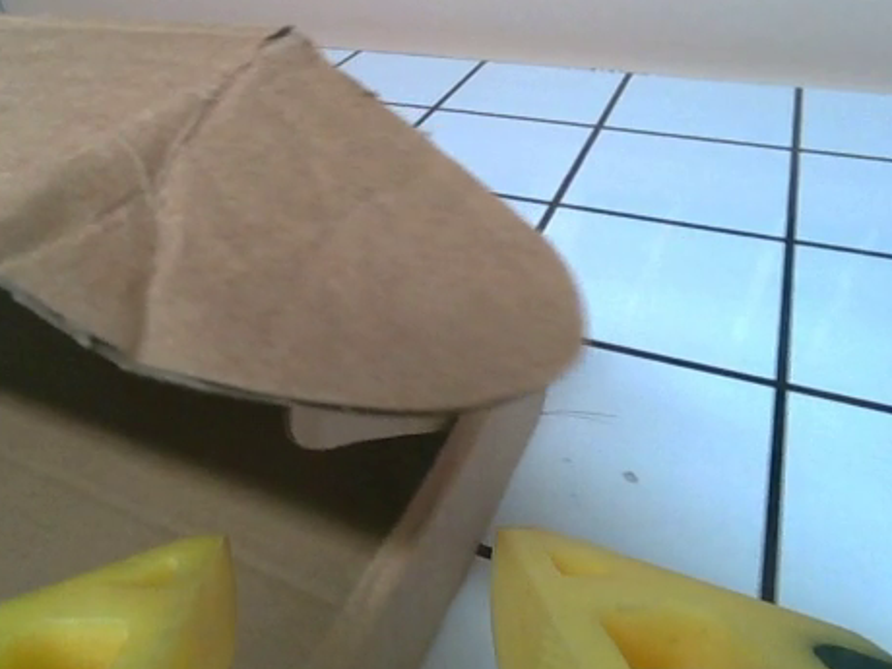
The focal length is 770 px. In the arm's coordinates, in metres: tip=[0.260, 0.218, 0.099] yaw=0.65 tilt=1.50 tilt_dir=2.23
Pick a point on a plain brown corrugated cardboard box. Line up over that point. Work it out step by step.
Plain brown corrugated cardboard box: at (43, 297)
Going straight down, the gripper lands at: (359, 573)
Offset right in the image ≈ -0.016 m
Offset up in the image ≈ -0.021 m (measured in the arm's xy plane; from this camera angle, the point appears above the landing spot)
Image right, in the arm's axes = (cos(yaw), sin(yaw)) = (cos(0.65), sin(0.65)) = (0.796, 0.605)
Image up, in the arm's axes = (-sin(yaw), cos(yaw)) = (-0.605, 0.796)
Move = offset right × image right + offset up × image up = -0.016 × (0.796, 0.605) + (-0.021) × (-0.605, 0.796) = (0.000, -0.026) m
Goal = tip + move = (0.260, 0.218) + (0.000, -0.026) = (0.260, 0.192) m
Length of the move = √(0.000² + (-0.026)²) = 0.026 m
Lined up before moving (within 0.02 m)? 0.026 ≥ 0.02, so no
